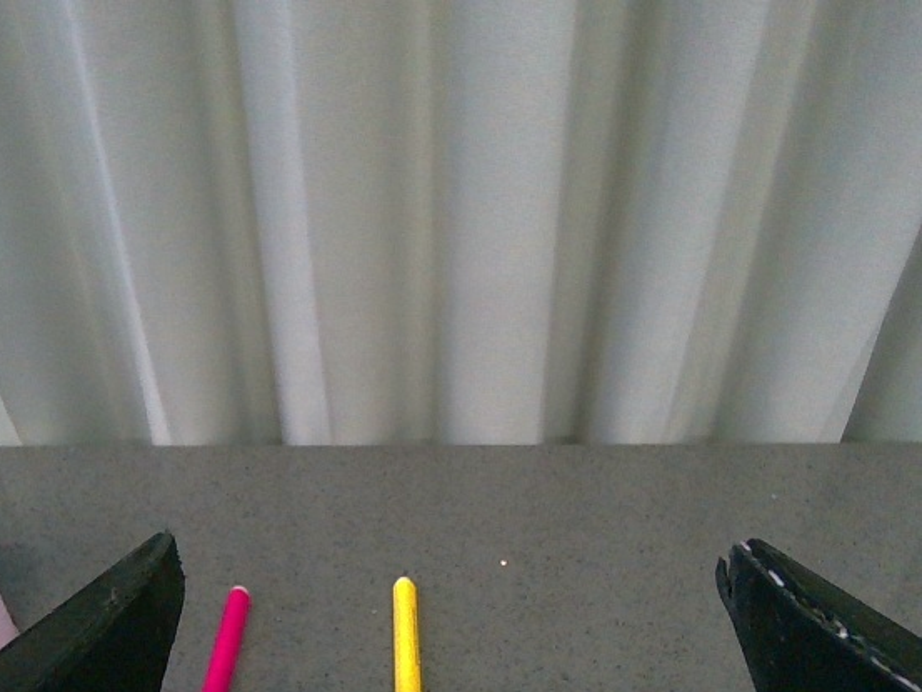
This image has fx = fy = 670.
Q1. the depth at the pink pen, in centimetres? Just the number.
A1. 44

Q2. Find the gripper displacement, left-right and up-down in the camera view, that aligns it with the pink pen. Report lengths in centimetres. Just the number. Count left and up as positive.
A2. (11, -27)

